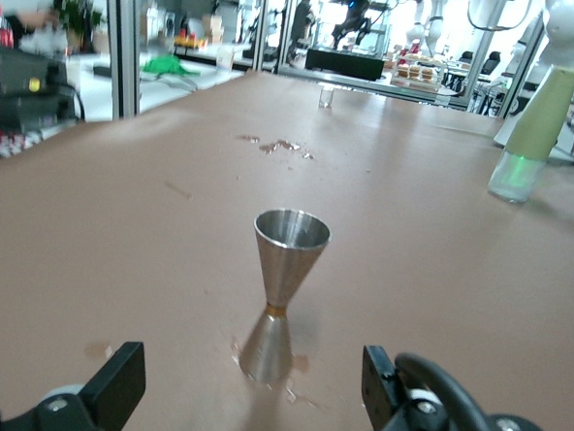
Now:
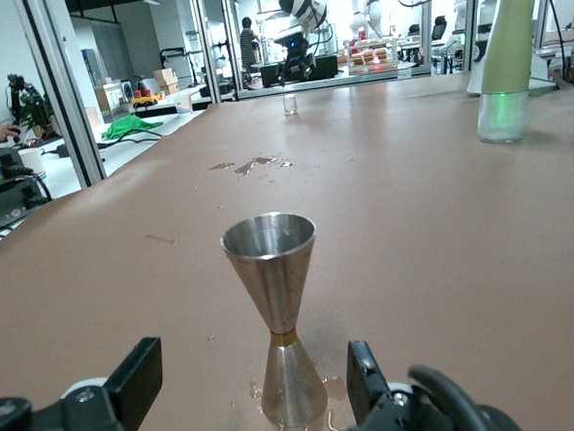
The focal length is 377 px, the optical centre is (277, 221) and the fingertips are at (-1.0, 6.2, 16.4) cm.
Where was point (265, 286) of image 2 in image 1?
[277, 267]
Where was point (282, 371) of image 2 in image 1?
[266, 336]
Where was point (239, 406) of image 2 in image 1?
[220, 353]
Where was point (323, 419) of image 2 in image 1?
[284, 383]
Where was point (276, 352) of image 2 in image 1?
[266, 320]
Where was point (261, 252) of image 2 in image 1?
[281, 239]
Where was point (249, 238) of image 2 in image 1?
[275, 224]
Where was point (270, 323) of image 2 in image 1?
[269, 296]
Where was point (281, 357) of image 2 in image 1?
[269, 325]
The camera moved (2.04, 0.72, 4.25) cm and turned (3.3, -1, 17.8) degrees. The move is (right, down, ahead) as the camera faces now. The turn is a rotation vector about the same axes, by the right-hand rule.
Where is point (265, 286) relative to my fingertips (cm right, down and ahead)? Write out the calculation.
Same point in image 1: (277, 267)
Lens distortion: small
With the camera's turn undone = (277, 267) rotated by (-3.3, 1, -17.8) degrees = (301, 286)
Parallax in x = 301 − 265 = 36 px
Pixels from centre = 301 − 277 = 24 px
Depth = (focal length × move right − pixels from centre × move ahead) / parallax = (377 × 2.04 − 24 × 4.25) / 36 = (769.08 − 102) / 36 = 667.08 / 36 = 18.5 cm
Right of the camera = (x − centre x) × depth / focal length = (265 − 277) × 18.5 / 377 = -0.6 cm
Down from the camera = (y − centre y) × depth / focal length = (286 − 221) × 18.5 / 377 = 3.2 cm
From the fingertips = (right, down, depth) − fingertips = (-0.6, 3.2, 18.5) − (-1.0, 6.2, 16.4) = (0.4, -3.0, 2.1) cm
Between the fingers? no
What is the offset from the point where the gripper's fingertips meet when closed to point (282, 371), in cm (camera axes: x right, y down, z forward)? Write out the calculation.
Same point in image 1: (266, 336)
Lens distortion: small
With the camera's turn undone = (266, 336) rotated by (-3.3, 1, -17.8) degrees = (312, 357)
Parallax in x = 312 − 282 = 30 px
Pixels from centre = 312 − 277 = 35 px
Depth = (focal length × move right − pixels from centre × move ahead) / parallax = (377 × 2.04 − 35 × 4.25) / 30 = (769.08 − 148.75) / 30 = 620.33 / 30 = 20.7 cm
Right of the camera = (x − centre x) × depth / focal length = (282 − 277) × 20.7 / 377 = 0.3 cm
Down from the camera = (y − centre y) × depth / focal length = (371 − 221) × 20.7 / 377 = 8.2 cm
From the fingertips = (right, down, depth) − fingertips = (0.3, 8.2, 20.7) − (-1.0, 6.2, 16.4) = (1.3, 2.0, 4.3) cm
Between the fingers? no
